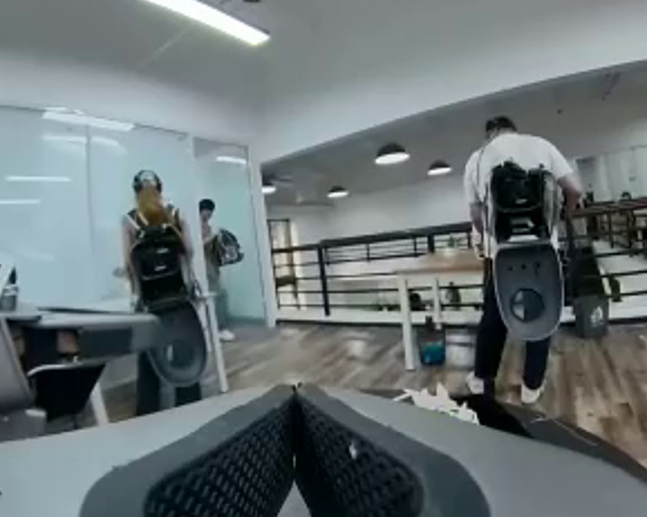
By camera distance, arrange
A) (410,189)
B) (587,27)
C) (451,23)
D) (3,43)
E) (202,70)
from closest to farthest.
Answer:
(3,43) < (587,27) < (451,23) < (202,70) < (410,189)

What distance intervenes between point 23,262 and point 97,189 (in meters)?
0.882

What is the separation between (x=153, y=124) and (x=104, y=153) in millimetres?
625

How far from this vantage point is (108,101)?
102.20 inches

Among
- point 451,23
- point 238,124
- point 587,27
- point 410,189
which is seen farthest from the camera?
point 410,189

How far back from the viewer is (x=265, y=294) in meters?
4.276

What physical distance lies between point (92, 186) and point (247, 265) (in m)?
2.140

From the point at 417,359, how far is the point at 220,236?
2.504 m

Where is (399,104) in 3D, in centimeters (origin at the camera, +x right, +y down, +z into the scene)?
(80.8, -158.3, 324.7)

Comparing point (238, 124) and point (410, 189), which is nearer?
point (238, 124)

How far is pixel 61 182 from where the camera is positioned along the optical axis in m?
2.269

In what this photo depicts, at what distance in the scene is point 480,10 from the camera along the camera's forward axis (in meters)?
2.647

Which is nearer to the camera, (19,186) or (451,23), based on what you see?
(19,186)

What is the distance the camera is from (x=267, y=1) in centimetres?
297.1

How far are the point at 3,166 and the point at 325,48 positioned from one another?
354.3 centimetres

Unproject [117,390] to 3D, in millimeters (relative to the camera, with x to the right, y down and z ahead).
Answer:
(-1731, 1167, 2522)

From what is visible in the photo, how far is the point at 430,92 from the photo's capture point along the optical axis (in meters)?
3.059

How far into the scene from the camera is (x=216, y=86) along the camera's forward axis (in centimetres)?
365.1

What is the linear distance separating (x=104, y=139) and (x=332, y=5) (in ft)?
9.373

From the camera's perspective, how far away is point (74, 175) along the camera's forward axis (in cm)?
236.1

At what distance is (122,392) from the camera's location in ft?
8.115

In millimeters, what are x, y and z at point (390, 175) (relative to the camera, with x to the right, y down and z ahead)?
(1268, -1531, 6134)

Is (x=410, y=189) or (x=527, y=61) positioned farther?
(x=410, y=189)
